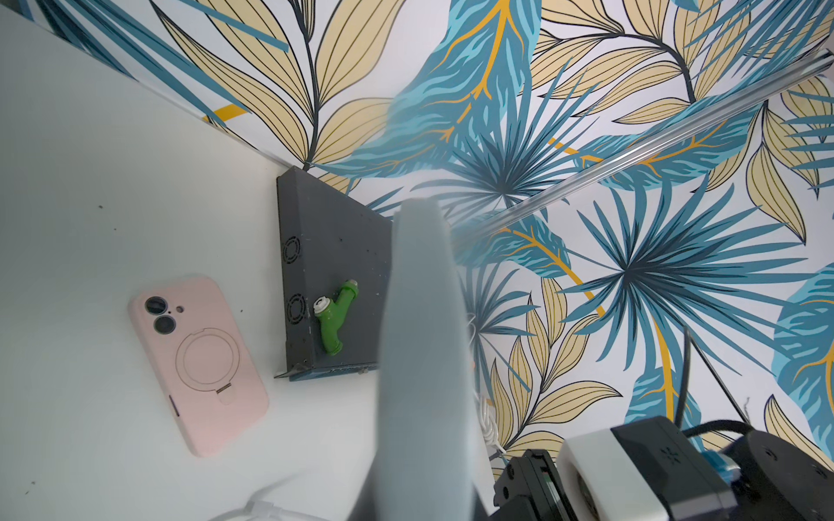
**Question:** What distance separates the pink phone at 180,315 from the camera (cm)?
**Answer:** 27.6 cm

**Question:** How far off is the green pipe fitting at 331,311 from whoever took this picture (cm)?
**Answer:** 36.6 cm

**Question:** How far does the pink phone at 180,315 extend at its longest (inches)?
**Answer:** 5.8 in

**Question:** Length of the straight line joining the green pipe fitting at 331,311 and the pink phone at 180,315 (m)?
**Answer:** 0.148 m

